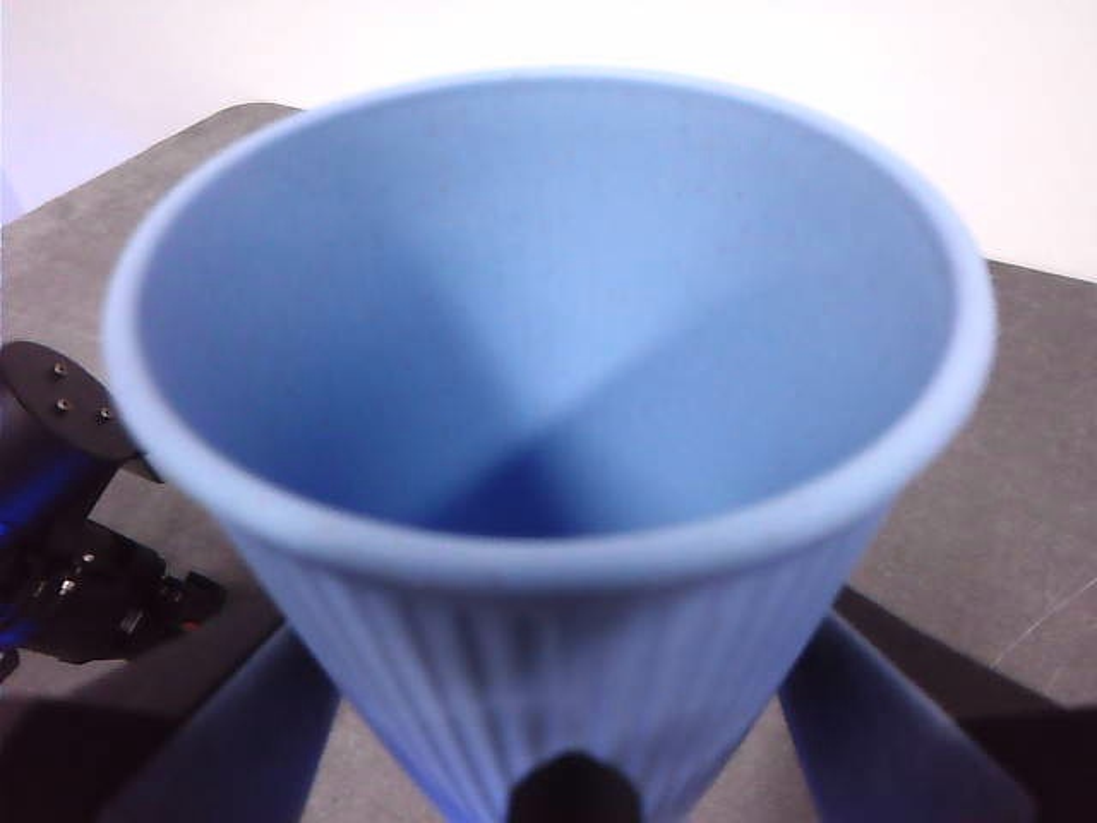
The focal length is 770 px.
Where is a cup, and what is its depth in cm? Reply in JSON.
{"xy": [551, 376], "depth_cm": 12.9}
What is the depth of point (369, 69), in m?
0.850
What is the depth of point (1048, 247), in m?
0.687
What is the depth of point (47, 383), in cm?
32.7
